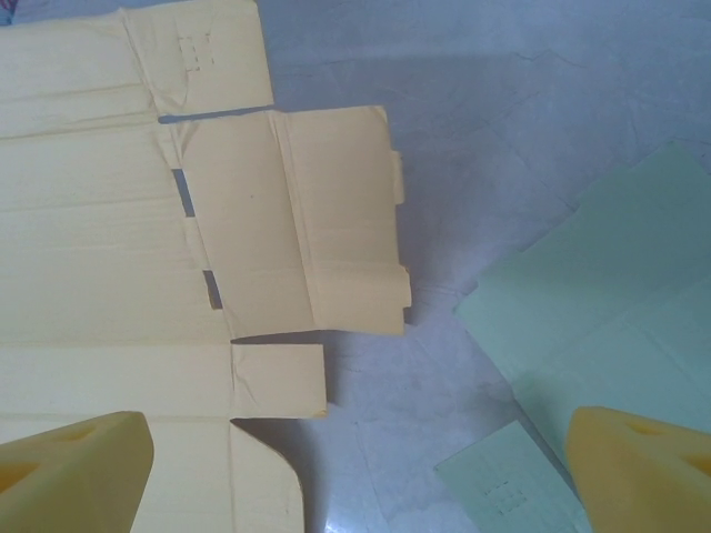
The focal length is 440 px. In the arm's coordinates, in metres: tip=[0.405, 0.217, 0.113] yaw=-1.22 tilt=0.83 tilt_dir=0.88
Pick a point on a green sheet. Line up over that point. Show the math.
Green sheet: at (502, 478)
Spot straight below the gripper: (475, 402)
Error right in the picture ≈ 0.011 m
Error up in the picture ≈ -0.025 m
Picture right, in the arm's axes = (cos(yaw), sin(yaw)) = (cos(-1.22), sin(-1.22)) = (0.344, -0.939)
Picture up, in the arm's axes = (-sin(yaw), cos(yaw)) = (0.939, 0.344)
Move = error right × picture right + error up × picture up = 0.011 × (0.344, -0.939) + (-0.025) × (0.939, 0.344) = (-0.020, -0.019) m
Target = tip + move = (0.405, 0.217) + (-0.020, -0.019) = (0.385, 0.198) m
Distance to move = √((-0.020)² + (-0.019)²) = 0.028 m
Lined up to begin with (within 0.02 m)? 0.028 ≥ 0.02, so no
